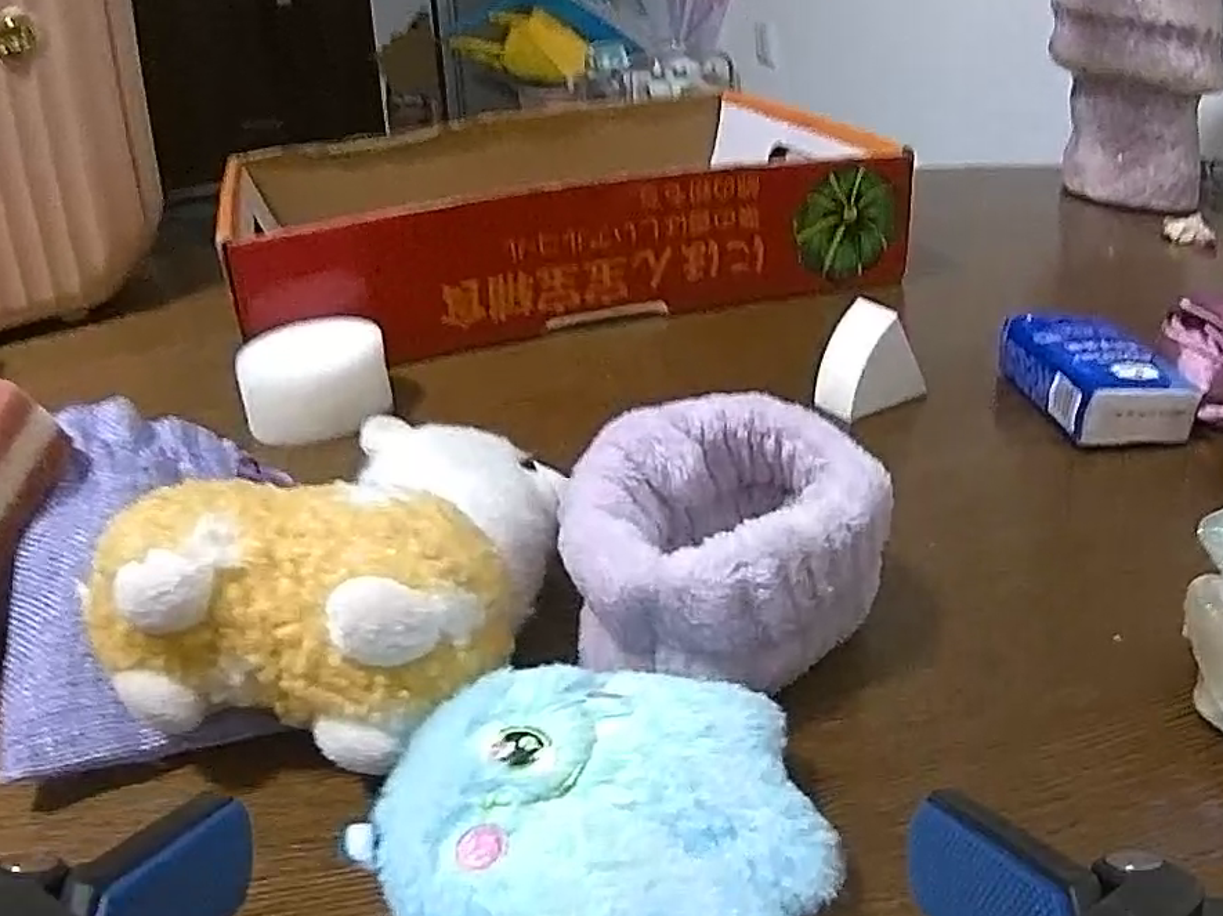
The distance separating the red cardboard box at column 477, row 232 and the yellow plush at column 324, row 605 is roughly 26.0 centimeters.
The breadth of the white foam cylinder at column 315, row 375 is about 5.9 centimeters.
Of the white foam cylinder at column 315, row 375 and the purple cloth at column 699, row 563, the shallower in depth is the purple cloth.
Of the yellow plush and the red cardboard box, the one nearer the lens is the yellow plush.
